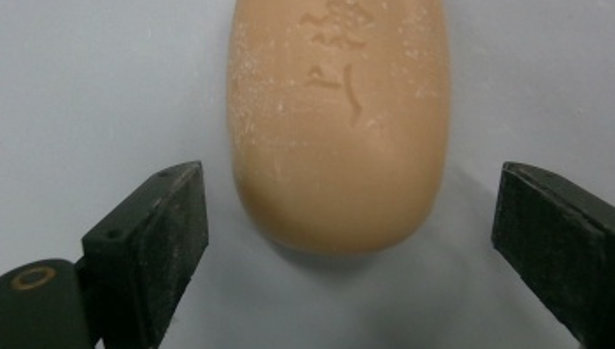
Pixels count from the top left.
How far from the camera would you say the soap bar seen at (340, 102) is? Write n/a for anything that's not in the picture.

~8.7 centimeters

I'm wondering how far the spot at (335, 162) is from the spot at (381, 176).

~1.1 centimeters

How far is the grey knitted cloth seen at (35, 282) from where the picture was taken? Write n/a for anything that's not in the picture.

n/a

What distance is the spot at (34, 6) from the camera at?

~12.8 centimeters

